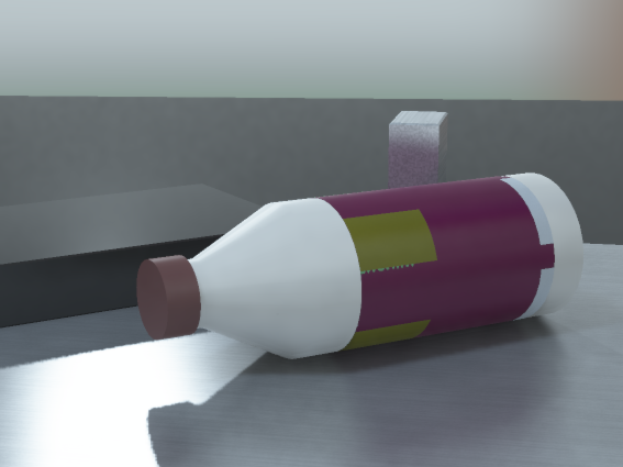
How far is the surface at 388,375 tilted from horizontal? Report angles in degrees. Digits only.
0

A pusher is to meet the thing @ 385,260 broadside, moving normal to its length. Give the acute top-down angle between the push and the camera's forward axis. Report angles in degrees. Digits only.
29

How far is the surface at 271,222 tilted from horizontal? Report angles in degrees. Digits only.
30

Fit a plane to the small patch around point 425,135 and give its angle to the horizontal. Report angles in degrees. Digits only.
90

